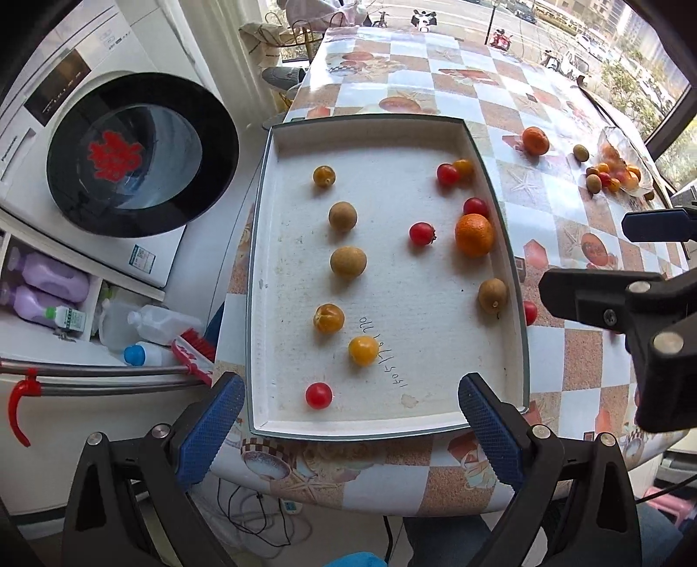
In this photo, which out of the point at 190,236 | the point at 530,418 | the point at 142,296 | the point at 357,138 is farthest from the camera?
the point at 190,236

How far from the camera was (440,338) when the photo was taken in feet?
0.669

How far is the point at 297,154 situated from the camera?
258 millimetres

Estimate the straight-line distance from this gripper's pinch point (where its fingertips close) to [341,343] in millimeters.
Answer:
77

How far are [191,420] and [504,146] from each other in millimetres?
376

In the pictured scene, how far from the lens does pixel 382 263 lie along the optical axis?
0.724ft

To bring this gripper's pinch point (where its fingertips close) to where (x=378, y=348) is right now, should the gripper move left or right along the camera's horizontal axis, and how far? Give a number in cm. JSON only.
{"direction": "right", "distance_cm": 2.0}

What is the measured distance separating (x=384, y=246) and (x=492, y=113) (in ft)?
0.888

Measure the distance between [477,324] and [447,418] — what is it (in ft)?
0.263

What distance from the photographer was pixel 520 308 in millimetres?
177

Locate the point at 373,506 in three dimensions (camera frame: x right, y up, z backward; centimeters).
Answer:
(1.9, -17.5, -17.6)

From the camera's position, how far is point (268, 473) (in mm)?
187

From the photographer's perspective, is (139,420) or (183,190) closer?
(139,420)

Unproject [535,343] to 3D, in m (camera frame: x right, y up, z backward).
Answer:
(0.168, -0.041, -0.201)

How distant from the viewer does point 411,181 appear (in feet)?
0.789

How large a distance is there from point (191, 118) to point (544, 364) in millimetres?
650

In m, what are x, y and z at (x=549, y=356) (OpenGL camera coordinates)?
(0.184, -0.054, -0.196)

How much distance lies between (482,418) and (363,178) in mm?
230

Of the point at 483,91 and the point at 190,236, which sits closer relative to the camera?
the point at 483,91

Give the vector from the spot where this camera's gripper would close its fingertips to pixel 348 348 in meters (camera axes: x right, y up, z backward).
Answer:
(-0.002, -0.004, -0.075)

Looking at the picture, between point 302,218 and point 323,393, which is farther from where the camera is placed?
point 302,218

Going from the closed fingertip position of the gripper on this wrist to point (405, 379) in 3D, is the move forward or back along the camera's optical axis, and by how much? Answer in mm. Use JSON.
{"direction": "forward", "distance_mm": 68}

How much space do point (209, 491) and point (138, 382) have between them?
2.079 feet

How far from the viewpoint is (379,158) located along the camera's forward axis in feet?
0.818

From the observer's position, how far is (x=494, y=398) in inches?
3.26

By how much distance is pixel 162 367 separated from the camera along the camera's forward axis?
0.416m

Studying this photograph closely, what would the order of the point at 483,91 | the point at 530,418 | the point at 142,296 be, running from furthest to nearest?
the point at 142,296, the point at 483,91, the point at 530,418
